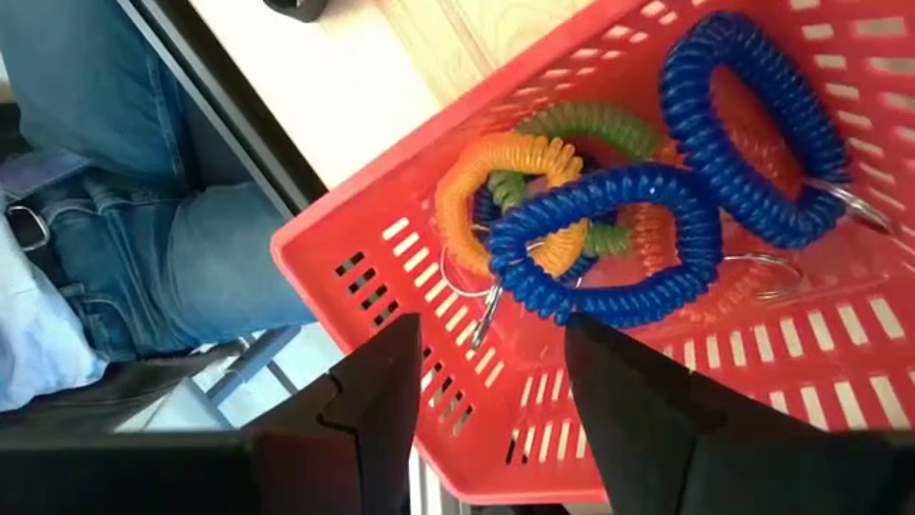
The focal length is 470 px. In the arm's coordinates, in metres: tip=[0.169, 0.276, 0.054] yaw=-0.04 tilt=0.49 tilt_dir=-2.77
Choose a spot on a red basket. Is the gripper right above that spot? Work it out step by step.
Red basket: at (815, 351)
Spot straight below the gripper: (530, 288)
Gap right in the image ≈ 0.074 m
Gap up in the image ≈ -0.013 m
Image right, in the arm's axes = (cos(yaw), sin(yaw)) = (cos(-0.04), sin(-0.04)) = (0.999, -0.040)
Image up, in the arm's axes = (-sin(yaw), cos(yaw)) = (0.040, 0.999)
Move = gap right * image right + gap up * image up = 0.074 * (0.999, -0.040) + (-0.013) * (0.040, 0.999) = (0.073, -0.016) m
Target = tip + move = (0.169, 0.276) + (0.073, -0.016) = (0.242, 0.260) m
Length of the move = sqrt(0.073^2 + (-0.016)^2) = 0.075 m
Lined up (within 0.02 m)? 0.075 >= 0.02, so no
